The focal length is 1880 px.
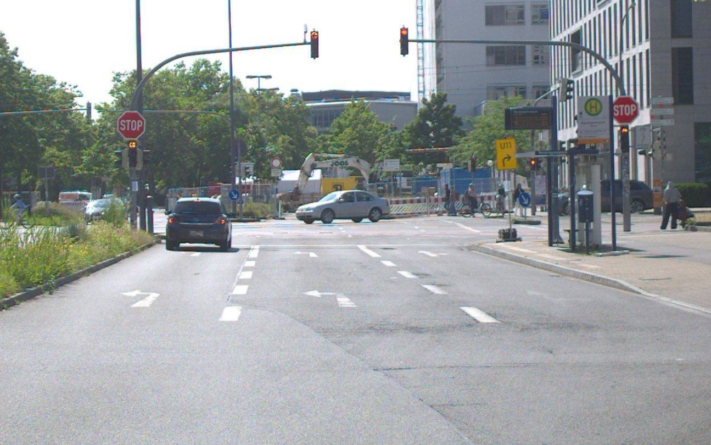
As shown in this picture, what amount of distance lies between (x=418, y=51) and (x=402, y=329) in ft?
125

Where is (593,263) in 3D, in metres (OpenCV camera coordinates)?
(4.76, 0.82, 37.75)

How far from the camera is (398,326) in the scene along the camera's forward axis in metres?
21.9

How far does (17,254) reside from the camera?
24926mm

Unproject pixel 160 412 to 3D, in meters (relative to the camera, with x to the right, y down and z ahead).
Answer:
(-1.35, 1.31, 12.99)

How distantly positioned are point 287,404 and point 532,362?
4200mm

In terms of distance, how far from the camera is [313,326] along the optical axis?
21639 mm

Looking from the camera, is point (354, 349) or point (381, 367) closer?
point (381, 367)

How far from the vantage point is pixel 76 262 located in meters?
30.9

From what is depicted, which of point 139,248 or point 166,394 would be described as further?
point 139,248

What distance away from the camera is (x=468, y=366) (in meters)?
16.6

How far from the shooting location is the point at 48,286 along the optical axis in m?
27.9

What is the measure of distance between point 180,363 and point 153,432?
4.73 metres

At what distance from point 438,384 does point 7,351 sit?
190 inches

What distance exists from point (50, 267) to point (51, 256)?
218cm

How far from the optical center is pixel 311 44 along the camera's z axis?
5964 cm

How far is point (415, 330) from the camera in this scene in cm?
2126

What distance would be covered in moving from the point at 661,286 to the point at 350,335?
1085cm

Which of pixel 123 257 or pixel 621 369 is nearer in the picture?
pixel 621 369

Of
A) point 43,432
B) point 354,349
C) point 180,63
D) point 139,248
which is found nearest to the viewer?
point 43,432

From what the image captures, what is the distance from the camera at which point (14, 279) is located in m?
24.8

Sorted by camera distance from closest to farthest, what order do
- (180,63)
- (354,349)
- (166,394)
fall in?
(166,394) < (354,349) < (180,63)

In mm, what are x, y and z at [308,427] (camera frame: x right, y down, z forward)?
(-306, 1335, 12369)
